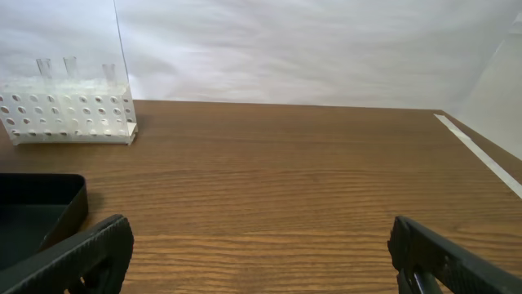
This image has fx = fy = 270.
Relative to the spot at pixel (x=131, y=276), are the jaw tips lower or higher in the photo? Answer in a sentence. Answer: In the photo, the jaw tips appear higher than the spot at pixel (x=131, y=276).
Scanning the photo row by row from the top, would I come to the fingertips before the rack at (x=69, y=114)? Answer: No.
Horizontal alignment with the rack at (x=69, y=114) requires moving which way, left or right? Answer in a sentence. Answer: Pretty sure it's left.
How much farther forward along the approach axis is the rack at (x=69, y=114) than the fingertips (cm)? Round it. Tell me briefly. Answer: 28cm forward.
